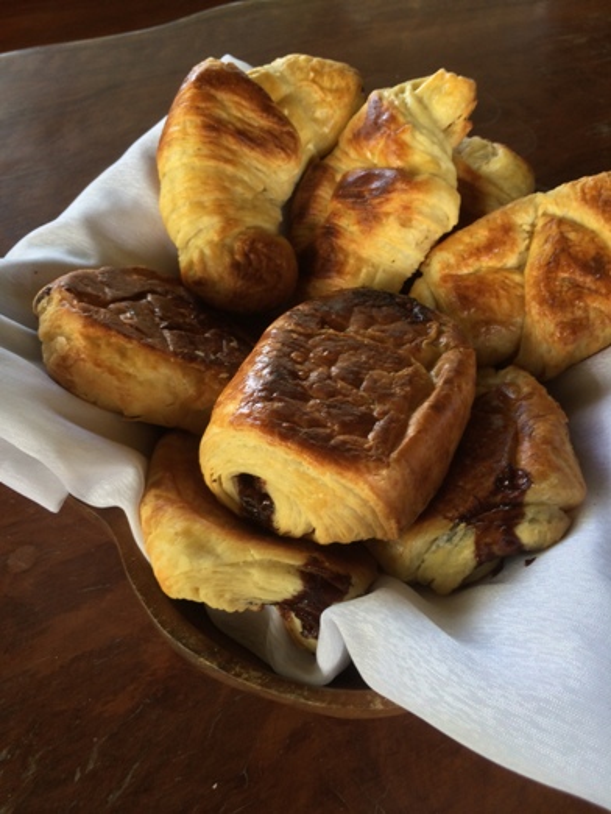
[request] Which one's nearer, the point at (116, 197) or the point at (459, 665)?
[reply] The point at (459, 665).
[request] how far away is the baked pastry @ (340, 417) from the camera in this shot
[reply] 43.9cm.
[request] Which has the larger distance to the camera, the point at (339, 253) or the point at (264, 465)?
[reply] The point at (339, 253).
